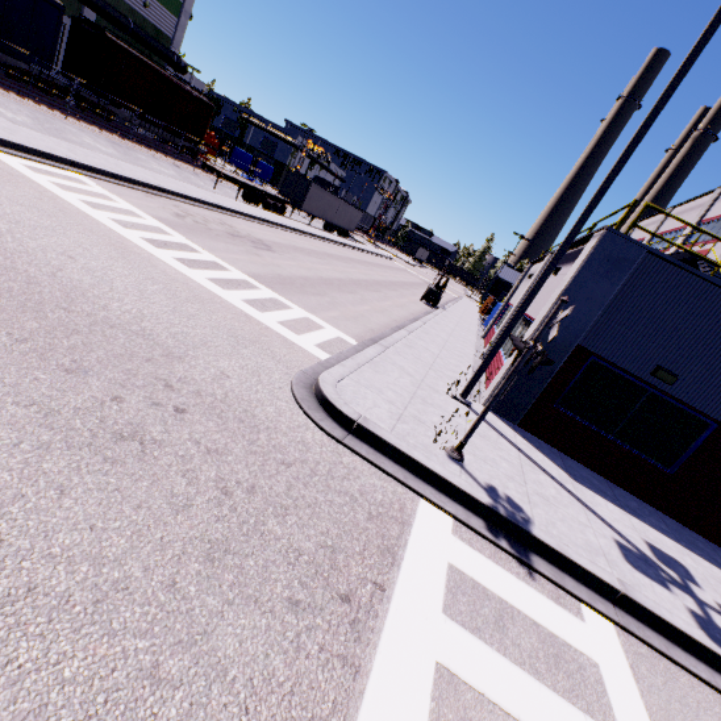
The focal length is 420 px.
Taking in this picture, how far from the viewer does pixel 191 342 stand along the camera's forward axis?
6618 mm

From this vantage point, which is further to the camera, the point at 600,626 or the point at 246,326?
the point at 246,326

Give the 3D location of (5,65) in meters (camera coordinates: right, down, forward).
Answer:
(-19.31, -16.00, 22.63)

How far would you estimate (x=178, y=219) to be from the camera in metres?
14.5

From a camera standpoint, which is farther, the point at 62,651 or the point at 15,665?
the point at 62,651

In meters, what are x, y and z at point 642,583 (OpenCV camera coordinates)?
(4.18, 3.33, 6.35)

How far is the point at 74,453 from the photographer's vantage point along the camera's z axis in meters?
3.57

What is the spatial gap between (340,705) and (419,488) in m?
3.32

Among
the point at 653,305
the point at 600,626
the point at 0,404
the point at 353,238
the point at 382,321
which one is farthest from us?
the point at 353,238

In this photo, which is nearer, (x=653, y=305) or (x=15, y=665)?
(x=15, y=665)

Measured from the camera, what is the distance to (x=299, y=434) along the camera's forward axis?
18.9ft

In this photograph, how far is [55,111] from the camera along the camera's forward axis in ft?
72.5

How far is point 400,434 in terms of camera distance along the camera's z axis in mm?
6795

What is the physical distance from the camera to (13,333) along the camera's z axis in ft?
15.1

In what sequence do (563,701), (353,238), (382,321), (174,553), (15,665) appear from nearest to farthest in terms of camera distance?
1. (15,665)
2. (174,553)
3. (563,701)
4. (382,321)
5. (353,238)

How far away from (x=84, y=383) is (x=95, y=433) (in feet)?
2.83

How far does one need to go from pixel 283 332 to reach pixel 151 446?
17.8 feet

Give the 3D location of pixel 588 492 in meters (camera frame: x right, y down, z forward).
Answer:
(4.77, 2.80, 8.99)

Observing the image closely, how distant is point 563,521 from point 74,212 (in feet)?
39.1

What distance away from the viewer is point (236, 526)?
3.76 m

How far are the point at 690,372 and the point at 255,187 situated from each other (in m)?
28.0

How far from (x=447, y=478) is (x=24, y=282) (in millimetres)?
6633

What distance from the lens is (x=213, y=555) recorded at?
11.0ft
